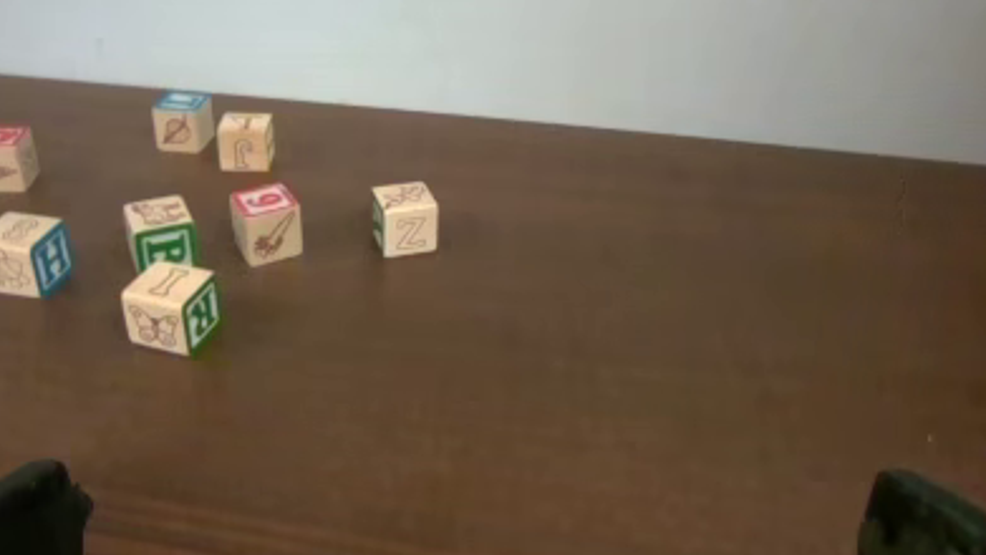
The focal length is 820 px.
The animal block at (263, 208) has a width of 33 millimetres.
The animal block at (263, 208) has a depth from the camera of 432 millimetres.
